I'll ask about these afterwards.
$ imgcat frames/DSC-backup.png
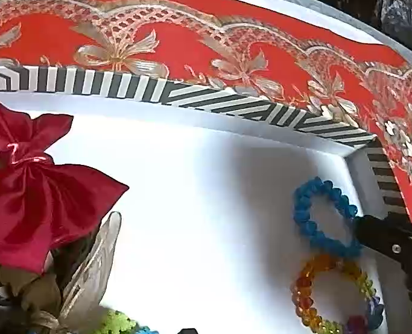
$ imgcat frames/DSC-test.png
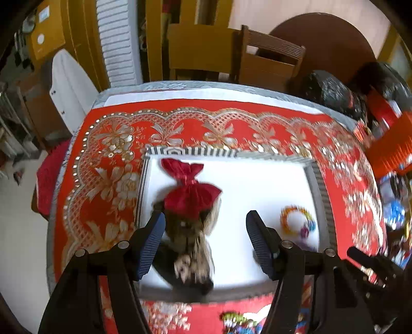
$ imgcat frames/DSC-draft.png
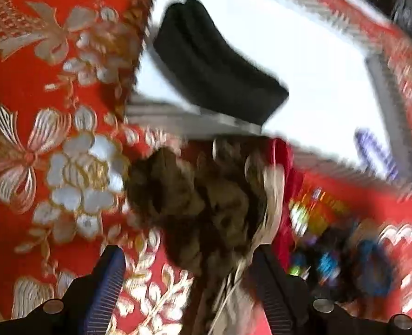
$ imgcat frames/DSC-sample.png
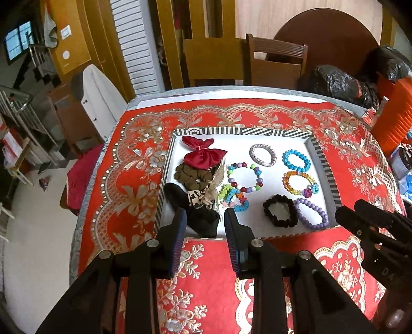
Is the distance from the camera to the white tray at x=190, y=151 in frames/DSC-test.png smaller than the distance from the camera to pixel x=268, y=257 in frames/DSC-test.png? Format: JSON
{"result": false}
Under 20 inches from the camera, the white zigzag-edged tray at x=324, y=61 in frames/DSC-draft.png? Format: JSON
{"result": true}
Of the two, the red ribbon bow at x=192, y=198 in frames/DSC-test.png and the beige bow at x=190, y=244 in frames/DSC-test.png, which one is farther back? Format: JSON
{"result": "red ribbon bow"}
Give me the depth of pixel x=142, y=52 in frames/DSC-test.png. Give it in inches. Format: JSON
{"result_in": 28.7}
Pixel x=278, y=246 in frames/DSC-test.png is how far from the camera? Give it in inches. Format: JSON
{"result_in": 2.8}
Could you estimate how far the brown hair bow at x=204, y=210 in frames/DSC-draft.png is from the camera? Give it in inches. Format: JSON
{"result_in": 5.7}
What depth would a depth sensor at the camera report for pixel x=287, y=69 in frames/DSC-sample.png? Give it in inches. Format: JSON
{"result_in": 28.3}
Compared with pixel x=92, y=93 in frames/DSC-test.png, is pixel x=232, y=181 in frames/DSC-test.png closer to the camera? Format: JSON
{"result": true}
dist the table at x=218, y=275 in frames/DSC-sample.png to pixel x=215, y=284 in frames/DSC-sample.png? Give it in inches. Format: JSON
{"result_in": 0.6}
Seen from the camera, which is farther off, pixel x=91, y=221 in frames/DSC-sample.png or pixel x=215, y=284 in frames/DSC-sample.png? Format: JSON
{"result": "pixel x=91, y=221 in frames/DSC-sample.png"}
